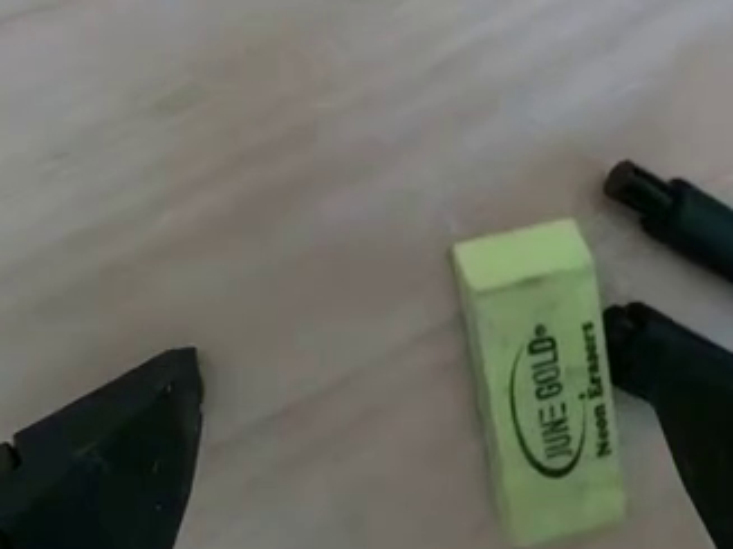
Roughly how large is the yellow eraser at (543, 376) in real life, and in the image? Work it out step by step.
Actual size ~ 5.0 cm
Opposite edges: (518, 232), (571, 535)
Apparent size = sqrt((571 - 518)**2 + (535 - 232)**2) = 308 px
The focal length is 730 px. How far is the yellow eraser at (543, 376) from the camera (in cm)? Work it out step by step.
Depth = focal length * actual size / apparent size = 730 * 5.0 / 308 = 11.9 cm
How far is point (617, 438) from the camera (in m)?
0.114
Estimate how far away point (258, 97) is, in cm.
10.3
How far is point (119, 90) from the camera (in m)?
0.100
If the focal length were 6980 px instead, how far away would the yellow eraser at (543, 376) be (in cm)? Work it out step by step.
Depth = focal length * actual size / apparent size = 6980 * 5.0 / 308 = 113.3 cm
